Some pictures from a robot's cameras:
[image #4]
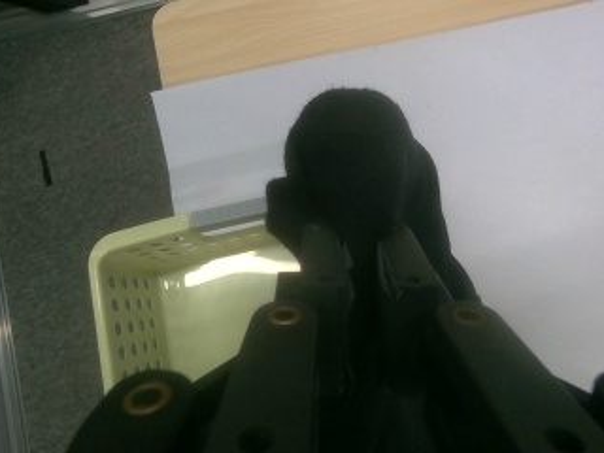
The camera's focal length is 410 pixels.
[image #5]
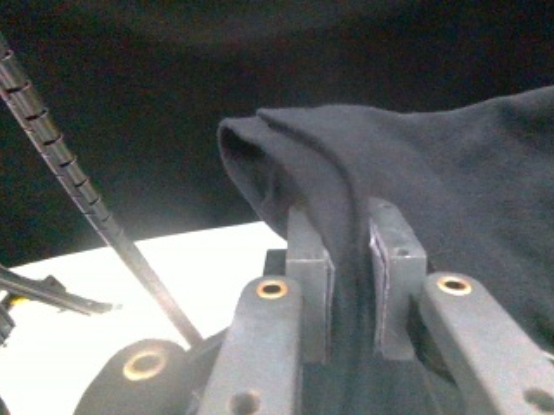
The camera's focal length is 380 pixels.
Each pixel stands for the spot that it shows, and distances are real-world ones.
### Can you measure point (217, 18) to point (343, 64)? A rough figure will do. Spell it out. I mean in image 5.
Three hundred forty-five millimetres

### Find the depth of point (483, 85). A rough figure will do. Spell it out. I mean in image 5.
One thousand sixty-three millimetres

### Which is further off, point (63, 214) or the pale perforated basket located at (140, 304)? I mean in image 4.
Point (63, 214)

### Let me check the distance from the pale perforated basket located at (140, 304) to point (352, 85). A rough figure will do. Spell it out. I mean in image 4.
Two hundred forty-six millimetres

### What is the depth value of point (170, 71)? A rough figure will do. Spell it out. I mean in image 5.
One thousand three millimetres

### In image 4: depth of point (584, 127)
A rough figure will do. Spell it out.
Three hundred forty-one millimetres

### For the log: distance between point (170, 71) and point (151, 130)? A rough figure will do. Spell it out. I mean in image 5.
One hundred eighty-one millimetres

